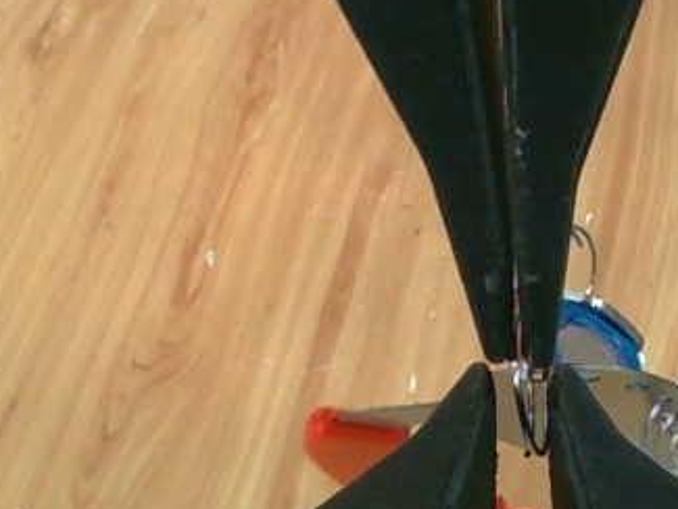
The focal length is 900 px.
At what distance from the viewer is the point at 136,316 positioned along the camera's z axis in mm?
541

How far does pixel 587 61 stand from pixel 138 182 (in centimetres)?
52.3

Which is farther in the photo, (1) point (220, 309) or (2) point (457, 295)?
(1) point (220, 309)

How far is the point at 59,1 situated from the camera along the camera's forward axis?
28.09 inches

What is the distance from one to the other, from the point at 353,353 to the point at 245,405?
0.063 metres

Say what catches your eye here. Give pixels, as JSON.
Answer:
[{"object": "keyring", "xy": [670, 426]}, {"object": "thin wire ring", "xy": [528, 411]}]

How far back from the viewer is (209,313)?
524 millimetres

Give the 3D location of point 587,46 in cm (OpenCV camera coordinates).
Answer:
(2.6, -2.2, 9.1)

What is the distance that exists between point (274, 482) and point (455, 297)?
0.425 ft

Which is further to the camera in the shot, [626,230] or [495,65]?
[626,230]

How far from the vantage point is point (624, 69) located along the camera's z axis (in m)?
0.497

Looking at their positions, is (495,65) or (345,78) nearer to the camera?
(495,65)

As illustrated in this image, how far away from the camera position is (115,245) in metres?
0.574

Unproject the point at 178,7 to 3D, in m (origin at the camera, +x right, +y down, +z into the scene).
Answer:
(-0.108, -0.172, 0.663)

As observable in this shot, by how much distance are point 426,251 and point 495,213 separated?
1.252 feet

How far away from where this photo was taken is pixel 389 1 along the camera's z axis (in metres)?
0.091

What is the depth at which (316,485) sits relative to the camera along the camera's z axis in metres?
0.449

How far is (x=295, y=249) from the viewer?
523 mm
